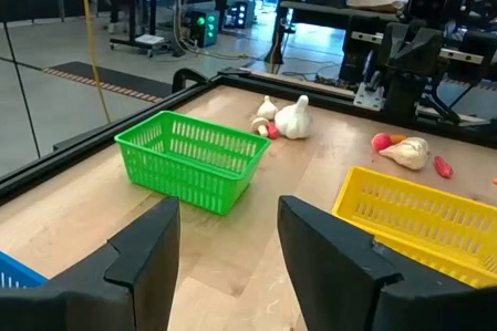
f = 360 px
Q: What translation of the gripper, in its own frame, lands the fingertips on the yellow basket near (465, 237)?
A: right by 25.3 cm, down by 13.9 cm, forward by 20.5 cm
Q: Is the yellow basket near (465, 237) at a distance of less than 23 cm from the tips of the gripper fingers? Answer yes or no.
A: no
